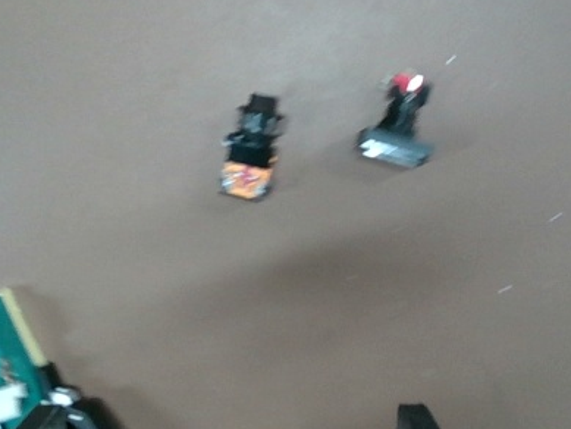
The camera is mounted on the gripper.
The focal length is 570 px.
<question>What distance separates the point at (x=93, y=31) from the point at (x=526, y=137)?
[a] 156 mm [b] 340 mm</question>
<answer>b</answer>
<question>What distance separates the point at (x=289, y=27) from the point at (x=457, y=6)?
[a] 122 mm [b] 193 mm</question>
<answer>a</answer>
<question>What distance separates the point at (x=303, y=121) from the point at (x=508, y=246)?
[a] 113 mm [b] 313 mm [c] 188 mm [d] 522 mm</question>
<answer>c</answer>
<question>Find out if the point at (x=508, y=246) is farther than 900 mm from the camera
[a] Yes [b] No</question>
<answer>b</answer>
<question>Where along the depth axis is the point at (x=303, y=121), counting from the camera?
[a] 843 mm [b] 439 mm [c] 229 mm</question>
<answer>b</answer>
<question>Give me the depth of the point at (x=457, y=6).
[a] 1193 mm [b] 418 mm [c] 706 mm [d] 2017 mm</question>
<answer>b</answer>
<question>For this image, is the point at (x=93, y=31) less than 900 mm away from the camera?
[a] Yes [b] No</question>
<answer>a</answer>
